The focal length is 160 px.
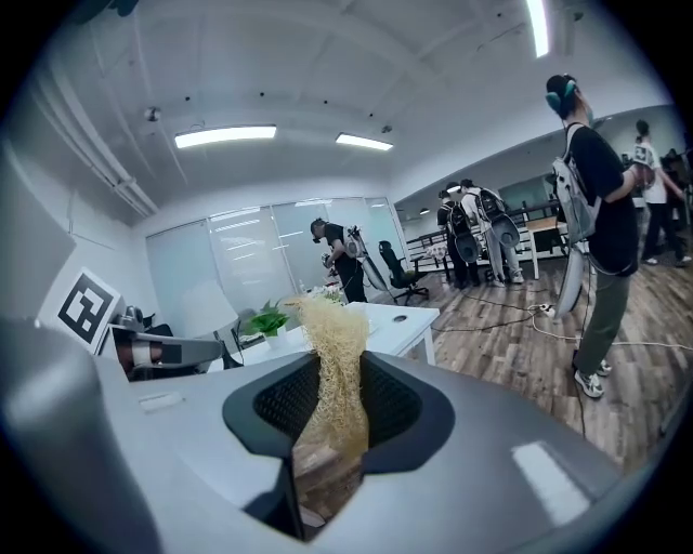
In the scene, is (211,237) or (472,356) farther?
(211,237)

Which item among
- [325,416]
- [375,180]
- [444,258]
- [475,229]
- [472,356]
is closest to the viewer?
[325,416]

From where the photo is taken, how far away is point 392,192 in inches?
152.80

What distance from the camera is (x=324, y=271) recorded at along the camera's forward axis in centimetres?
294.3

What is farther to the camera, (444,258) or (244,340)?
(444,258)

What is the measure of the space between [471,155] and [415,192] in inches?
57.07

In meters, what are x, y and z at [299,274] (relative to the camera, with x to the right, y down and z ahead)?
(-0.778, 0.007, 2.714)

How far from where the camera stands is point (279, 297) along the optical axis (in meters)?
2.505

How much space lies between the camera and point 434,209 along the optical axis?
3500mm

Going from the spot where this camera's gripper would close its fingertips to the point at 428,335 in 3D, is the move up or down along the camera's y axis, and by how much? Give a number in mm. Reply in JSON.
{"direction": "down", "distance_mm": 184}

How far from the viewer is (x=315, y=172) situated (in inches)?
117.76

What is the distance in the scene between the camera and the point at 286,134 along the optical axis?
6.821 ft

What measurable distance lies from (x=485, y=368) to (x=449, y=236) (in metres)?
1.913

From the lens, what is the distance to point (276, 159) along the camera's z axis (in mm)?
2475

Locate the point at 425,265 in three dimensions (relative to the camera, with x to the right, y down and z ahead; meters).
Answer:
(1.963, -0.204, 3.813)

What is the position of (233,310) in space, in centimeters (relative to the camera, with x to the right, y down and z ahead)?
(-41.8, 13.5, 53.6)

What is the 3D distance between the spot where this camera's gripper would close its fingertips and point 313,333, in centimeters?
2.2

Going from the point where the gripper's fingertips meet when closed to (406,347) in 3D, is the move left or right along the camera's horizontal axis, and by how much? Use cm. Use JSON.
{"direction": "right", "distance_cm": 20.1}

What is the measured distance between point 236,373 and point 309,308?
0.186 ft

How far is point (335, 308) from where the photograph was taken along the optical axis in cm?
10.2

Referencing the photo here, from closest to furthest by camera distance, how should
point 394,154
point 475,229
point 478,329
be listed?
point 478,329 < point 475,229 < point 394,154

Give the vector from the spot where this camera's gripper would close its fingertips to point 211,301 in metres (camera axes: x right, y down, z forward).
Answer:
(-0.453, 0.042, 0.363)

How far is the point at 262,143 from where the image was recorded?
208.1 centimetres

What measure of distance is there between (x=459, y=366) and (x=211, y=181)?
3.936 m

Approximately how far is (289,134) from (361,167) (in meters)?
1.853

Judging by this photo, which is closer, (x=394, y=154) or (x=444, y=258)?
(x=444, y=258)

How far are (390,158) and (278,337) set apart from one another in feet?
14.342
